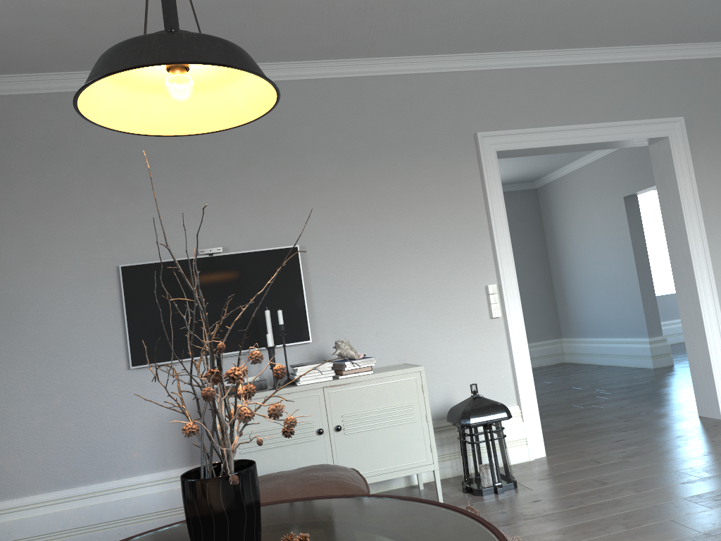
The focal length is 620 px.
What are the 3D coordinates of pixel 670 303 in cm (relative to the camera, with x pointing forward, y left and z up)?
(980, -487, -59)

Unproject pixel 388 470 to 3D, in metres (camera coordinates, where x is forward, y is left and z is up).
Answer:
(3.37, -0.15, -1.10)

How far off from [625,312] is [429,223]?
4.73 metres

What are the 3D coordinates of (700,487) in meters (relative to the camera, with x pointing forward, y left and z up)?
(3.09, -1.69, -1.10)

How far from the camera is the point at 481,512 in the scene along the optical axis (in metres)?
3.19

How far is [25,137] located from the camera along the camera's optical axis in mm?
3661

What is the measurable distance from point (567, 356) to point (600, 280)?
1.47 meters

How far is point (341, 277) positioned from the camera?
3.97 metres

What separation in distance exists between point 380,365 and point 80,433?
1794 mm

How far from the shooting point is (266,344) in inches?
149

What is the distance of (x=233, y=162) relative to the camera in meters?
3.90

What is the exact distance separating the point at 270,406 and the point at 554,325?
8600mm

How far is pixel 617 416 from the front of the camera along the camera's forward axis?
5012 mm

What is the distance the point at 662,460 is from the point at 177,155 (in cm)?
342

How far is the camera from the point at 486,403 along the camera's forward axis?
355 cm

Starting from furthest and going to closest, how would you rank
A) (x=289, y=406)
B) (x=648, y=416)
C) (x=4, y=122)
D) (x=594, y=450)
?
(x=648, y=416) > (x=594, y=450) > (x=4, y=122) > (x=289, y=406)

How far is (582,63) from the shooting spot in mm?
4505

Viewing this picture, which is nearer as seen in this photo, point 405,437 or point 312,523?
point 312,523

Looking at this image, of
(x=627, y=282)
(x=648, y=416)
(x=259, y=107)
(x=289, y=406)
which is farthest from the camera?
(x=627, y=282)

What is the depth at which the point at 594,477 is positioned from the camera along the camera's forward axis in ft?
11.5

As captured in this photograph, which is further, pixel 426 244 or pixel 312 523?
pixel 426 244

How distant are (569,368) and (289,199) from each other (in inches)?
231

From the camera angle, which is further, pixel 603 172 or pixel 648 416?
pixel 603 172
